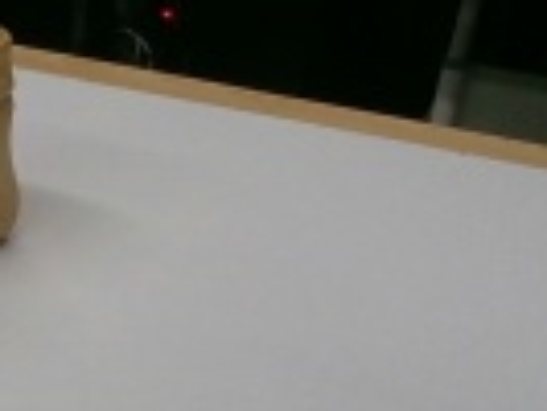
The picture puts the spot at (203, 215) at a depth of 36 cm.
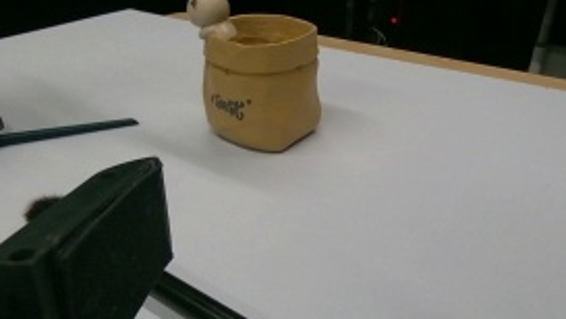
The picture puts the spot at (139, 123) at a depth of 37 cm.
